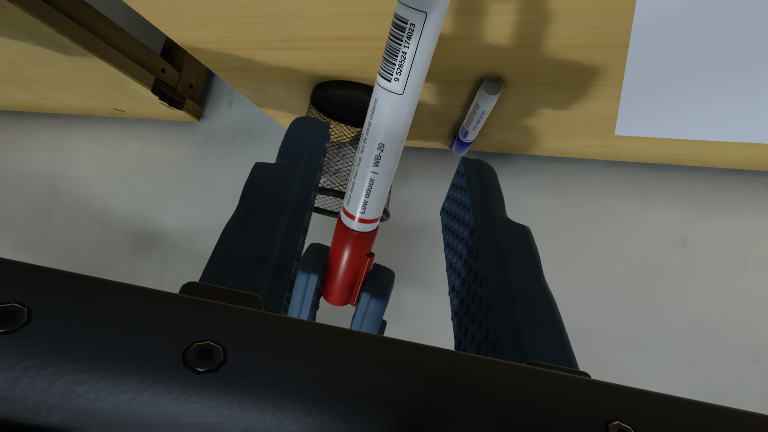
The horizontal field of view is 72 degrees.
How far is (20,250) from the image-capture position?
2.402ft

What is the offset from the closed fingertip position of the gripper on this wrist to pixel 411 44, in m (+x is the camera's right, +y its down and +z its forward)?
(0.007, -0.038, 0.008)

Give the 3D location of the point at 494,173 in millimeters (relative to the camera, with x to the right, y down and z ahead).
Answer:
(30, -12, 144)

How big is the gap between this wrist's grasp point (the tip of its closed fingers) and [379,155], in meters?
0.03

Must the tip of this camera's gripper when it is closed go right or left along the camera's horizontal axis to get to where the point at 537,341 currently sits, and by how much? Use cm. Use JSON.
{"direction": "right", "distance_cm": 2.6}

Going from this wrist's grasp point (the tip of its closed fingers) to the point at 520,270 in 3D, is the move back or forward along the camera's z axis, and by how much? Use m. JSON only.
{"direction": "back", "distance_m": 0.043}

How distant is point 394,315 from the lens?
52.5cm

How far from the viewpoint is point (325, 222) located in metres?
0.58

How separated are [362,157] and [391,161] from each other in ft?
0.03

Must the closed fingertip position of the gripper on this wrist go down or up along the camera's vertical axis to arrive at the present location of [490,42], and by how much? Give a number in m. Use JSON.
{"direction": "up", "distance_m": 0.095}

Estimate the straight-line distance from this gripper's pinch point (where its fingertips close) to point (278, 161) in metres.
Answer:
0.04

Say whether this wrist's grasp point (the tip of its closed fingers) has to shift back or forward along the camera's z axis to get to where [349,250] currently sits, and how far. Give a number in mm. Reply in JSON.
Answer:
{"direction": "forward", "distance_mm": 51}

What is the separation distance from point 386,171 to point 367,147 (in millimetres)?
11

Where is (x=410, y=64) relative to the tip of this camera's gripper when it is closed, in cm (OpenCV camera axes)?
(0.7, -3.3, 1.1)

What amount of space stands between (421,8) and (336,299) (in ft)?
0.39

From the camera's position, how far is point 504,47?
0.34 metres

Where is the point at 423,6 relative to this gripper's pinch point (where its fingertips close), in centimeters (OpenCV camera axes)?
(1.0, -4.7, 0.2)

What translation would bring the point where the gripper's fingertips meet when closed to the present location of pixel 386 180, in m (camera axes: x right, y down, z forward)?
(0.000, 0.001, 0.036)

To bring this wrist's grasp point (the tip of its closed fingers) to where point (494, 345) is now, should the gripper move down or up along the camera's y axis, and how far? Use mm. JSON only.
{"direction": "down", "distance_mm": 36}

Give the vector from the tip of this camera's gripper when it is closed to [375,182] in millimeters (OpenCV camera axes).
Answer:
(-4, 2, 35)
